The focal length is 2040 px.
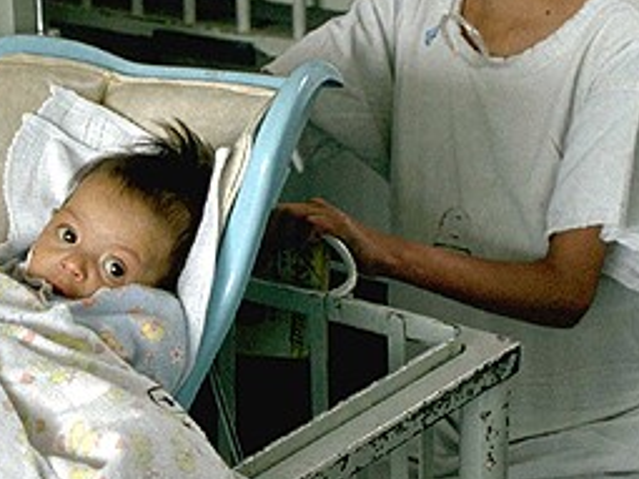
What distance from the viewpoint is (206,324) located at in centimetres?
163

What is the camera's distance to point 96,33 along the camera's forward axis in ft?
9.20

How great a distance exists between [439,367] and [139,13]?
1.24 metres

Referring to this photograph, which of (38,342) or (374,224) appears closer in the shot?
(38,342)

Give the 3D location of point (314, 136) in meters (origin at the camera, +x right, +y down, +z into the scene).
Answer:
(-0.01, -0.11, 2.11)

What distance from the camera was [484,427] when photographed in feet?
5.18

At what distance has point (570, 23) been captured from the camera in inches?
76.3

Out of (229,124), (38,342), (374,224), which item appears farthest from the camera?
(374,224)

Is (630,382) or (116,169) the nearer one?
(116,169)

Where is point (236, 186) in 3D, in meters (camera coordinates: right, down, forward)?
(-0.07, -0.04, 1.64)

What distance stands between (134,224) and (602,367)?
59cm

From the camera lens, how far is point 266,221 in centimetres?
167

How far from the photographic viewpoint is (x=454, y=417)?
179cm

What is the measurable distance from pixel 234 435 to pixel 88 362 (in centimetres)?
46

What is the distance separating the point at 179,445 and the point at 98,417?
2.2 inches

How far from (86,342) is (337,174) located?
118 cm

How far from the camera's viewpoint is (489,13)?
6.59ft

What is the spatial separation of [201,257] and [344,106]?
1.60 ft

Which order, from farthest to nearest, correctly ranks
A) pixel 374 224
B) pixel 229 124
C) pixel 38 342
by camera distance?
pixel 374 224
pixel 229 124
pixel 38 342

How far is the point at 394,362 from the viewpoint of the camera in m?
1.66

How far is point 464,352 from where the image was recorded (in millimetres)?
1563

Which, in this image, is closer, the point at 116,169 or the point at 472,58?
the point at 116,169

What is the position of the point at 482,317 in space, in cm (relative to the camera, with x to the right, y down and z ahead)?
(16, 8, 206)
